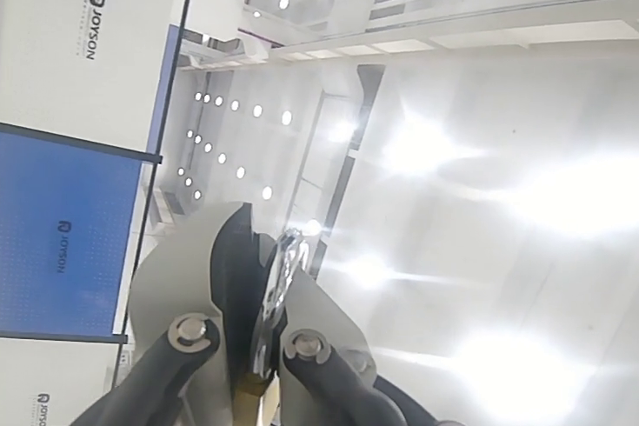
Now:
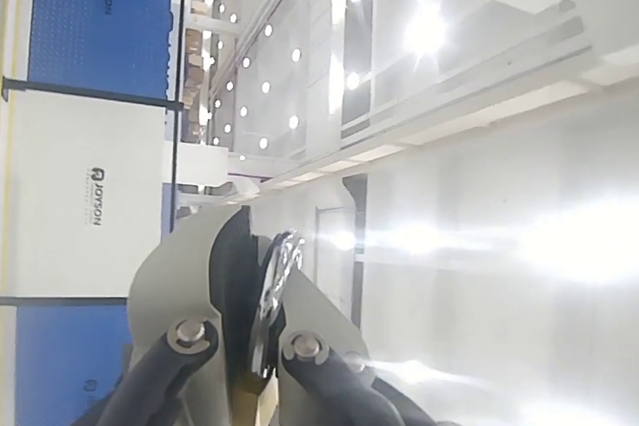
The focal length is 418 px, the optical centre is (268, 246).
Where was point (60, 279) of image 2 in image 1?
[43, 111]
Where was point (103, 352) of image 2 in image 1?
[80, 197]
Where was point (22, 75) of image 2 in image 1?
out of view
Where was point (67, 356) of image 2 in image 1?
[43, 193]
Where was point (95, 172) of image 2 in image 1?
out of view
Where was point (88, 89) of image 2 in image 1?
out of view
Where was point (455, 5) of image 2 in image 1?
out of view
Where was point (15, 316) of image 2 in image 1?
out of view
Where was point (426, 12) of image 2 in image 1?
out of view
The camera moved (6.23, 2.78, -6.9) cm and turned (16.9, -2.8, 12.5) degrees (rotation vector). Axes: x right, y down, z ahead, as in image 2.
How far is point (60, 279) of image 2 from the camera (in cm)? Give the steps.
Match in image 1: (43, 111)
Lens distortion: small
With the camera's turn undone = (43, 111) rotated by (-16.9, 2.8, -12.5) degrees = (66, 286)
Parallax in y = 286 - 279 = 7 px, too small to triangulate
Depth by eye ≈ 292.9 cm
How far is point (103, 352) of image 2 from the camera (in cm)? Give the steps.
Match in image 1: (80, 197)
Lens distortion: small
With the camera's turn undone = (80, 197) rotated by (-16.9, 2.8, -12.5) degrees = (107, 360)
Parallax in y = 360 - 352 = 8 px, too small to triangulate
Depth by eye ≈ 303.8 cm
